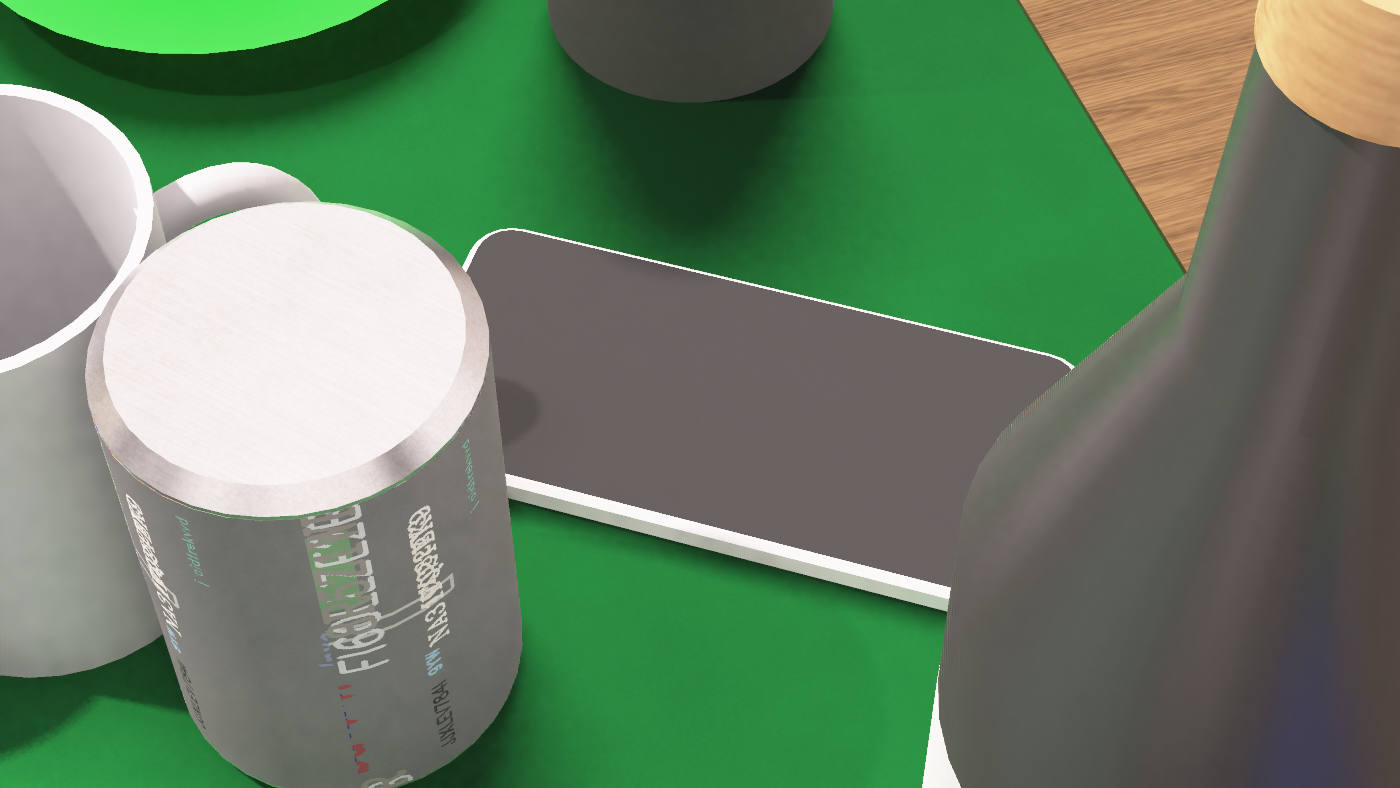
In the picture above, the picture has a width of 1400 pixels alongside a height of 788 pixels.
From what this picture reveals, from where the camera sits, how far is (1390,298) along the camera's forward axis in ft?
0.876

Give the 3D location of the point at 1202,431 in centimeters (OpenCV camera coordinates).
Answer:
(5.9, 0.4, 29.2)

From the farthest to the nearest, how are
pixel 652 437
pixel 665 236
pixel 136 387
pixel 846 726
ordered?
pixel 665 236 → pixel 652 437 → pixel 846 726 → pixel 136 387

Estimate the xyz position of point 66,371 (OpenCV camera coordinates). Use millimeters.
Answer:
(-119, -4, 472)

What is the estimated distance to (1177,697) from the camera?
1.006ft

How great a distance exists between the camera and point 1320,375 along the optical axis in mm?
277

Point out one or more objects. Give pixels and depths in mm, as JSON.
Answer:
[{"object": "can", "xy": [315, 489], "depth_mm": 439}]

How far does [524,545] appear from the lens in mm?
562

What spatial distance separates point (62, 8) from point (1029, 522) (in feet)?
1.327

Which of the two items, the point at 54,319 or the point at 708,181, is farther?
the point at 708,181

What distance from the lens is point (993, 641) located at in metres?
0.326

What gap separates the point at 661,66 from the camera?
0.636m

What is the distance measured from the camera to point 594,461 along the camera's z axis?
1.857 feet

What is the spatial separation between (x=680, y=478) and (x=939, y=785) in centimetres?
20.2

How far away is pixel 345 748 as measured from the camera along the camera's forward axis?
504 mm

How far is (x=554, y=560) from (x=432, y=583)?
0.088 metres

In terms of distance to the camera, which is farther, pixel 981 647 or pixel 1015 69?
pixel 1015 69

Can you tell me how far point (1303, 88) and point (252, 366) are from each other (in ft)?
0.817
